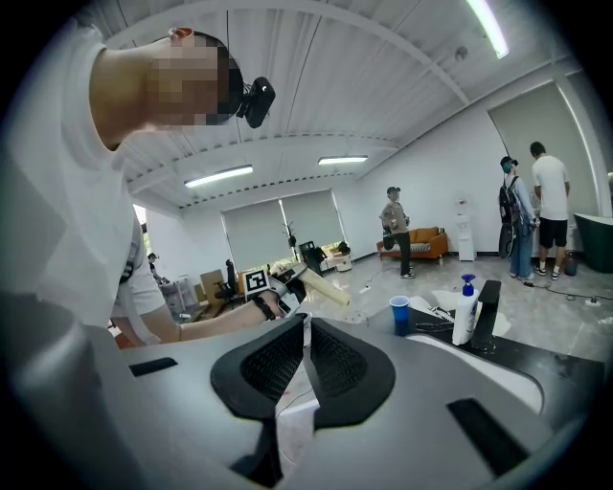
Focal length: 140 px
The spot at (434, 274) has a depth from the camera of 1.97 m.
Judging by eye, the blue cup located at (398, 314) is 0.45 m from the camera.
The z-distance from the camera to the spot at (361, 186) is 4.60 m.
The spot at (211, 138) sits 1.54 m from the camera.
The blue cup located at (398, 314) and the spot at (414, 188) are 3.69 m apart.
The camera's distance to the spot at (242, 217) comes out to 3.85 m.
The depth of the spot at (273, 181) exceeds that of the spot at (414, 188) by 0.81 m.
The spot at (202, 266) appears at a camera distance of 3.49 m.
